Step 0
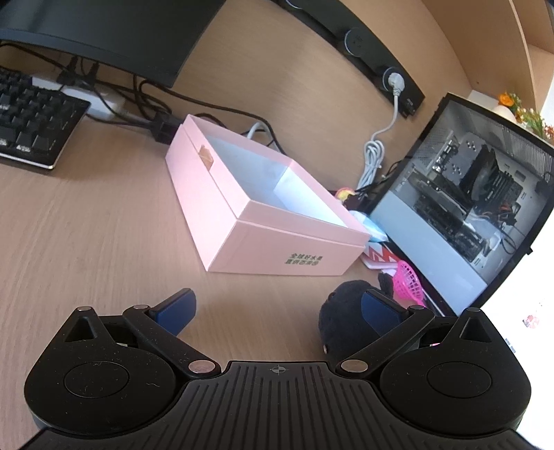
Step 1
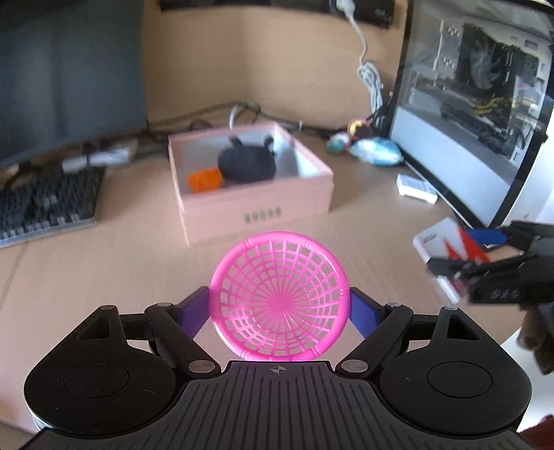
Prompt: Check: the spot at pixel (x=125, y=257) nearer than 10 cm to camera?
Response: No.

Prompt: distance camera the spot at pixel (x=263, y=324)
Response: The depth of the spot at pixel (x=263, y=324) is 13.8 cm.

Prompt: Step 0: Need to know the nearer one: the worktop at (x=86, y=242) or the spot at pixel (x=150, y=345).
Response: Looking at the worktop at (x=86, y=242) and the spot at pixel (x=150, y=345), what sits nearer the lens is the spot at pixel (x=150, y=345).

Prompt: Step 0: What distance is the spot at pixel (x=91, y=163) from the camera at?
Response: Measured from the camera, the spot at pixel (x=91, y=163) is 20.5 cm away.

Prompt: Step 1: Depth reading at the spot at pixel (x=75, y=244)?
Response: The z-distance from the camera to the spot at pixel (x=75, y=244) is 28.7 cm.

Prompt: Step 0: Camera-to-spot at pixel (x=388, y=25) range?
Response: The camera is separated from the spot at pixel (x=388, y=25) by 39.2 cm.

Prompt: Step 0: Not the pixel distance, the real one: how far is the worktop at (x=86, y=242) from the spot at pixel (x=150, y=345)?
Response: Measured point to point, the worktop at (x=86, y=242) and the spot at pixel (x=150, y=345) are 11.7 cm apart.

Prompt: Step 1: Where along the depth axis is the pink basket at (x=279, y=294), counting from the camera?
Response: From where the picture was taken, the pink basket at (x=279, y=294) is about 14.2 cm away.

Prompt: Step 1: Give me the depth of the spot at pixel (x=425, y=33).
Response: Seen from the camera, the spot at pixel (x=425, y=33) lies at a depth of 33.9 cm.

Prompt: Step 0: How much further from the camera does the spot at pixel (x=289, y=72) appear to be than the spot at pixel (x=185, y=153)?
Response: Relative to the spot at pixel (x=185, y=153), the spot at pixel (x=289, y=72) is further back by 15.8 cm.

